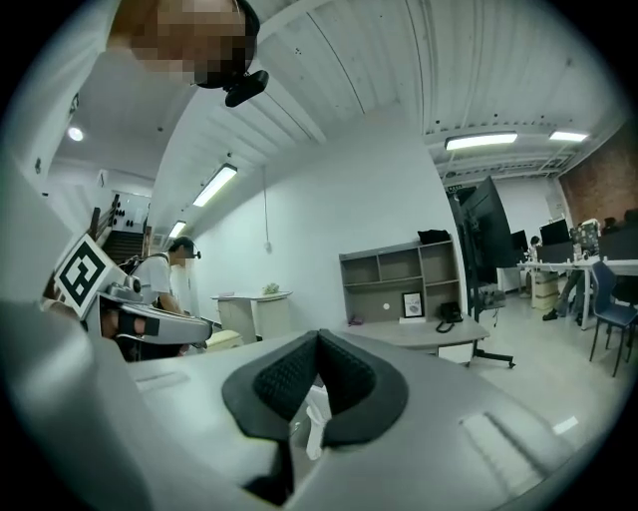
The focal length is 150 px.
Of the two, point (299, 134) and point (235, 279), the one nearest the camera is point (299, 134).
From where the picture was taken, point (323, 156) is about 1.53 metres away.
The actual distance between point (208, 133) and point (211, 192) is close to 0.81 metres.
